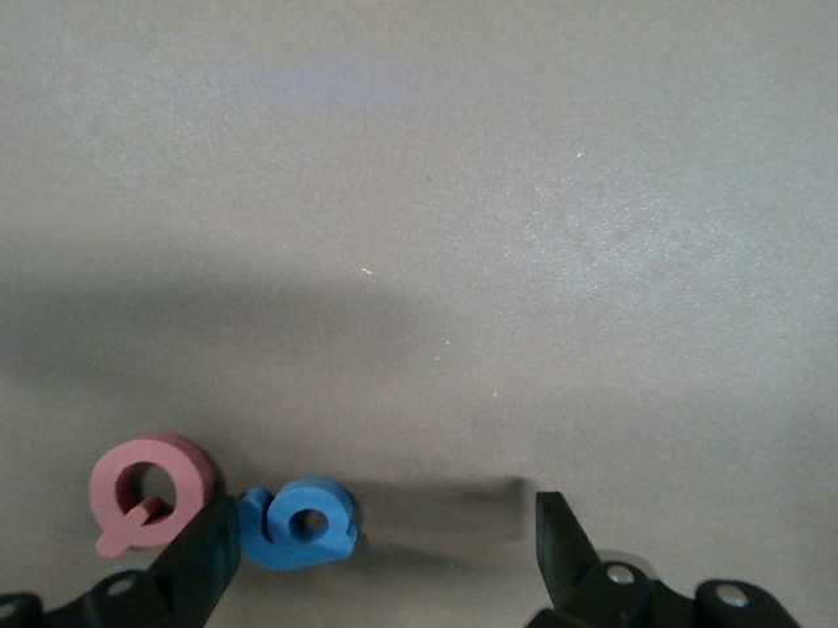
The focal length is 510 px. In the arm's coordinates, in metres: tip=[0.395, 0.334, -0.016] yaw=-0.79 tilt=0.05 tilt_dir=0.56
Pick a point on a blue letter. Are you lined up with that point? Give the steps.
Blue letter: at (305, 522)
Spot straight below the gripper: (388, 500)
Error right in the image ≈ -0.024 m
Error up in the image ≈ -0.002 m
Image right, in the arm's axes = (cos(yaw), sin(yaw)) = (cos(-0.79), sin(-0.79)) = (0.704, -0.710)
Image up, in the arm's axes = (-sin(yaw), cos(yaw)) = (0.710, 0.704)
Move = error right × image right + error up × image up = -0.024 × (0.704, -0.710) + (-0.002) × (0.710, 0.704) = (-0.018, 0.016) m
Target = tip + move = (0.395, 0.334) + (-0.018, 0.016) = (0.377, 0.350) m
Length of the move = √((-0.018)² + 0.016²) = 0.024 m
Lined up (within 0.02 m)? 0.024 ≥ 0.02, so no
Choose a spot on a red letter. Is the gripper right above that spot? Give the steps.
Red letter: at (152, 489)
Spot straight below the gripper: (388, 500)
Error right in the image ≈ -0.070 m
Error up in the image ≈ 0.009 m
Image right, in the arm's axes = (cos(yaw), sin(yaw)) = (cos(-0.79), sin(-0.79)) = (0.704, -0.710)
Image up, in the arm's axes = (-sin(yaw), cos(yaw)) = (0.710, 0.704)
Move = error right × image right + error up × image up = -0.070 × (0.704, -0.710) + 0.009 × (0.710, 0.704) = (-0.043, 0.056) m
Target = tip + move = (0.395, 0.334) + (-0.043, 0.056) = (0.352, 0.390) m
Length of the move = √((-0.043)² + 0.056²) = 0.071 m
Lined up (within 0.02 m)? 0.071 ≥ 0.02, so no
